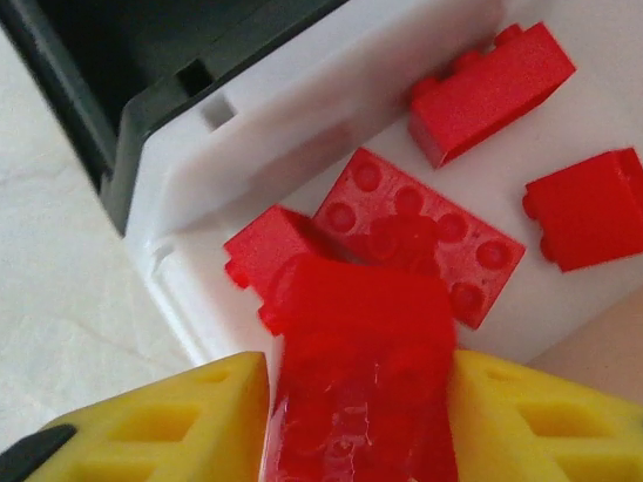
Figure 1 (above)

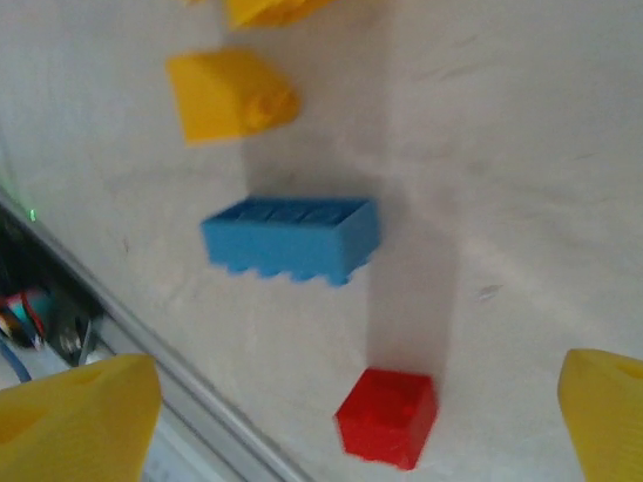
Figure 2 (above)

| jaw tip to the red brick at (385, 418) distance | 10 cm |
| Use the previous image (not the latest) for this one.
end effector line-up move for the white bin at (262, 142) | 2 cm to the left, 3 cm up |
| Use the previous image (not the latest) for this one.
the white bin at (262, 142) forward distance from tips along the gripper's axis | 5 cm |
